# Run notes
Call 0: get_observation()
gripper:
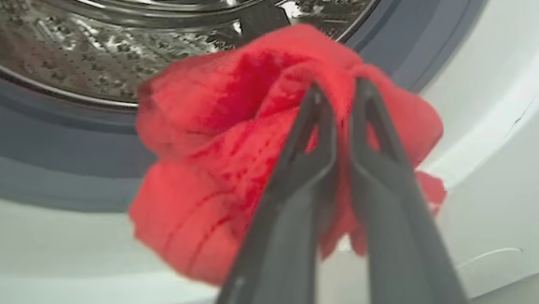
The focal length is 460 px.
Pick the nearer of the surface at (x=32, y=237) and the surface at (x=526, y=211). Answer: The surface at (x=32, y=237)
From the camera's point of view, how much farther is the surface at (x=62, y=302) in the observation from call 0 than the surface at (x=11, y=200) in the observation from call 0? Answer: 57 mm
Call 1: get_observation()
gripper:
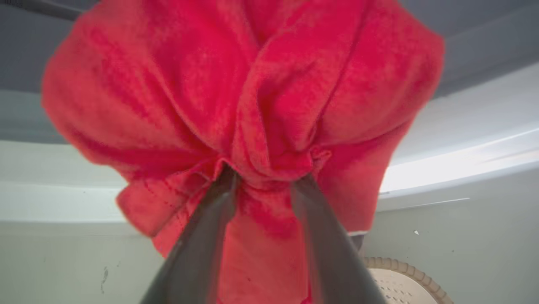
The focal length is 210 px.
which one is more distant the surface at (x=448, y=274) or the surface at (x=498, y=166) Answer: The surface at (x=448, y=274)
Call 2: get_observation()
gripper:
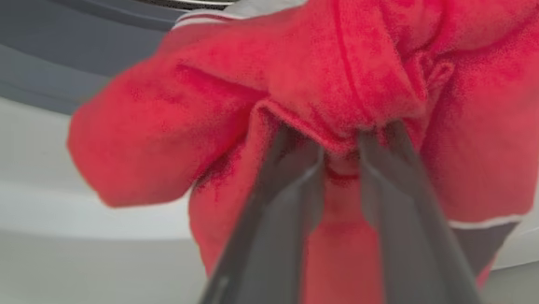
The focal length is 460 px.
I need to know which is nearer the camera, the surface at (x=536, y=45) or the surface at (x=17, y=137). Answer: The surface at (x=536, y=45)
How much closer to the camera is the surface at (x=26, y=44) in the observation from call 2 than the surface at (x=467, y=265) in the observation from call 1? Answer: 105 mm
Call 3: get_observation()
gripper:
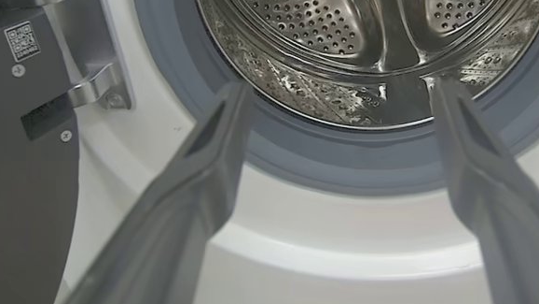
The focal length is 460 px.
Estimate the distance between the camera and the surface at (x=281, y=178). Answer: 406 mm
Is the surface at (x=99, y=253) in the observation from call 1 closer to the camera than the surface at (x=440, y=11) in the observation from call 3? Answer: Yes
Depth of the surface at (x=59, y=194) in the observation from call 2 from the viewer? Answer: 281 mm
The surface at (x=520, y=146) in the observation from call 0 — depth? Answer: 315 mm
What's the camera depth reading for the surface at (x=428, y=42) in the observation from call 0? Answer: 255 mm
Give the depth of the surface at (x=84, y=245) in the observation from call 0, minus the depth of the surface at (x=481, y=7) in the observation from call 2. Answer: 249 mm
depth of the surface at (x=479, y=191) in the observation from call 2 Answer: 110 mm
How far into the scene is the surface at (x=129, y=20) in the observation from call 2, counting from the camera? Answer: 257 mm
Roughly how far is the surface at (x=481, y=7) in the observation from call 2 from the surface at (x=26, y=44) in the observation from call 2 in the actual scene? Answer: 193 mm
